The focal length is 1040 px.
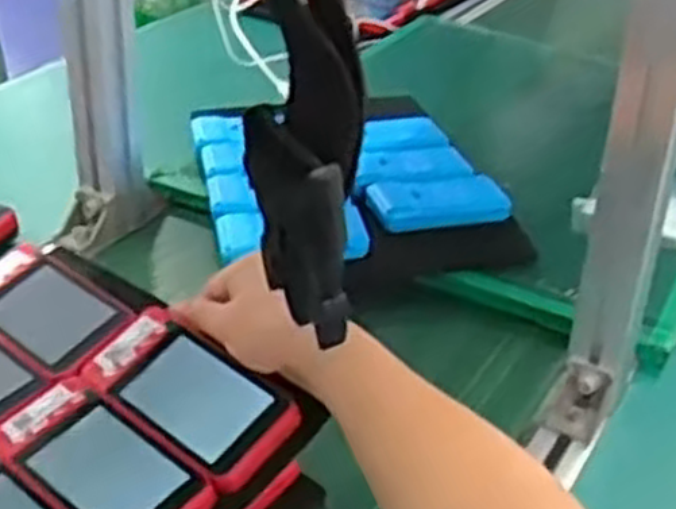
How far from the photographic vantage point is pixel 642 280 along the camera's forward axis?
2.229ft

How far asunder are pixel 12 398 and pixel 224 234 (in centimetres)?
29.7

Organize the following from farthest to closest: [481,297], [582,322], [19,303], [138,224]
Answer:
[138,224]
[481,297]
[582,322]
[19,303]

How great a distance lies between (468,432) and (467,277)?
40.8 centimetres

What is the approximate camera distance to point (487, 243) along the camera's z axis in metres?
0.883

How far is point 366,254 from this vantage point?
85.8 centimetres

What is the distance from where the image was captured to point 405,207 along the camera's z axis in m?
0.887

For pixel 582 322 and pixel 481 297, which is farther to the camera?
pixel 481 297

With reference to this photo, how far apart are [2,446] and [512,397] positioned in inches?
14.79

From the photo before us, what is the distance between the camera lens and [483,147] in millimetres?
1761

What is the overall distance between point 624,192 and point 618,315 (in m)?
0.093

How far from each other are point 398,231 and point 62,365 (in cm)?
35.4

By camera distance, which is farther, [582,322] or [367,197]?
[367,197]

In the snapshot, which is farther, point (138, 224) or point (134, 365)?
point (138, 224)

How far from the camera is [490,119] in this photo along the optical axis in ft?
5.656

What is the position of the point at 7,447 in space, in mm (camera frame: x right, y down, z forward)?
(-176, 103, 566)

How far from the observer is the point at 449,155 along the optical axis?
0.990 meters

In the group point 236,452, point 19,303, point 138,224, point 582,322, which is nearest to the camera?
point 236,452

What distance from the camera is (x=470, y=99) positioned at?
67.88 inches

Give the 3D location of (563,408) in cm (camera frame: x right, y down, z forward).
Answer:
(15.9, 10.8, 72.6)

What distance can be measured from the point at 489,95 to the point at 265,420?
1232 millimetres

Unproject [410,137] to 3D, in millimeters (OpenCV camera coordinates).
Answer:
(72, -116, 1029)

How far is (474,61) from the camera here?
1.701 metres
